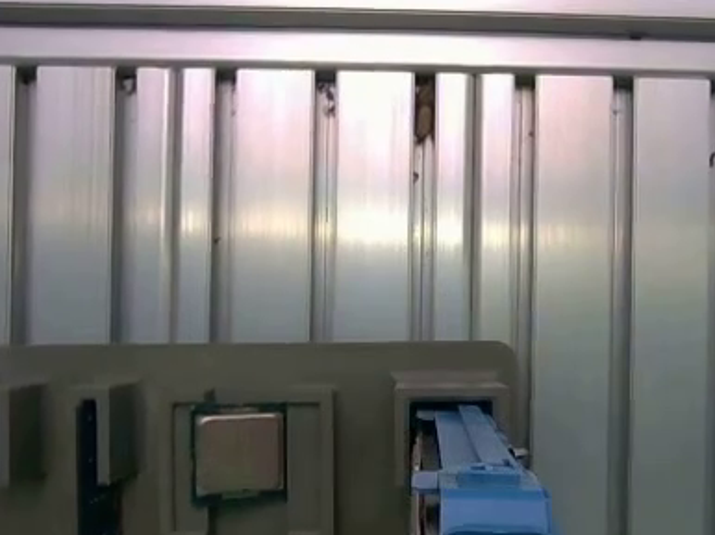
[request] How far is the point at 558,313 from where the picture was taken? Measure in centimetres. Number only.
[reply] 28.9
[request] how far away is the point at 280,132 from the camera in this shot
Measure in centimetres. Number only.
[reply] 30.4
[request] Estimate the camera's range to the point at 215,304. Measure in centimetres. Number only.
[reply] 30.1
[request] Guess how far the point at 402,289 is from the lens. Measure in centimetres. Number only.
[reply] 29.4
[request] How far does the camera sit from the point at 523,332? Measure in centimetres. Number only.
[reply] 29.1
